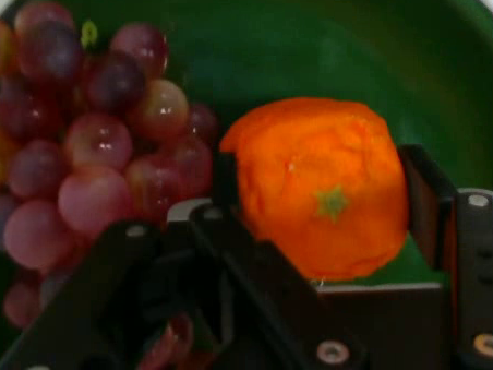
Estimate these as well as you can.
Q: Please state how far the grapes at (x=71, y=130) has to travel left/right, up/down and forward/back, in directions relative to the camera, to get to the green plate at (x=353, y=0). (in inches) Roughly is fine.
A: Right by 4 inches, up by 2 inches, forward by 1 inch
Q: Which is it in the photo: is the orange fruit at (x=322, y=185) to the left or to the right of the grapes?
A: Right
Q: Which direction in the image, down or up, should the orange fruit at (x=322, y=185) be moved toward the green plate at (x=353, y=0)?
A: Up
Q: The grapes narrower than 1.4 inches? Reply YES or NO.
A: YES
